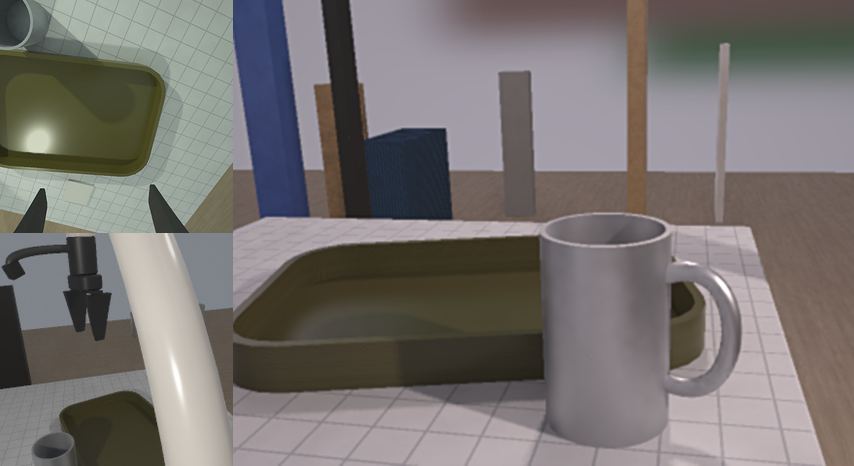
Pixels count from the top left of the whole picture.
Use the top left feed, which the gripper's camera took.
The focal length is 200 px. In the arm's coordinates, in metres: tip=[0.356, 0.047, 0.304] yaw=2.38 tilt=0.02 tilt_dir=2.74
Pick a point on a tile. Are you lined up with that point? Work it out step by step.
Tile: at (77, 192)
Going straight down, the gripper lands at: (91, 99)
Error right in the picture ≈ -0.039 m
Error up in the picture ≈ -0.218 m
Picture right, in the arm's axes = (cos(yaw), sin(yaw)) = (cos(2.38), sin(2.38)) = (-0.724, 0.690)
Picture up, in the arm's axes = (-sin(yaw), cos(yaw)) = (-0.690, -0.724)
Move = error right * picture right + error up * picture up = -0.039 * (-0.724, 0.690) + (-0.218) * (-0.690, -0.724) = (0.179, 0.131) m
Target = tip + move = (0.356, 0.047) + (0.179, 0.131) = (0.535, 0.178) m
Length of the move = sqrt(0.179^2 + 0.131^2) = 0.222 m
Lined up (within 0.02 m)? 0.222 >= 0.02, so no
